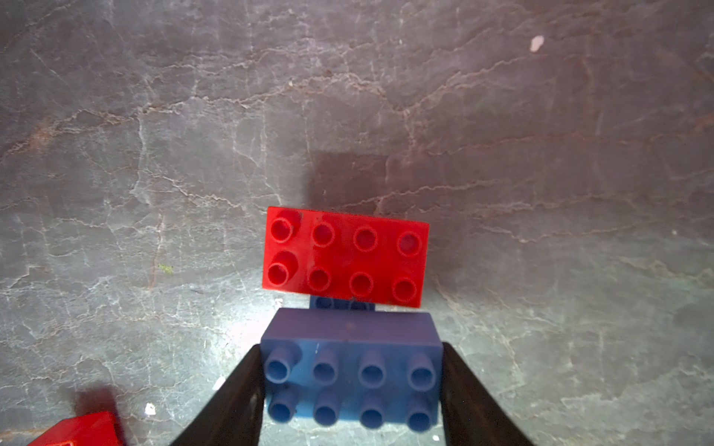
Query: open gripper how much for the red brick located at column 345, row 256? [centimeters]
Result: approx. 3.1 cm
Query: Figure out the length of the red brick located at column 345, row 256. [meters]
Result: approx. 0.063 m
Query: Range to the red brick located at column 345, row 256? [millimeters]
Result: approx. 96 mm
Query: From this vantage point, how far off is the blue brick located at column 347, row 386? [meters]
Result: approx. 0.087 m
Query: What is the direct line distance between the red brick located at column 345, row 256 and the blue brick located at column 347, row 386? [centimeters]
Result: approx. 4.2 cm
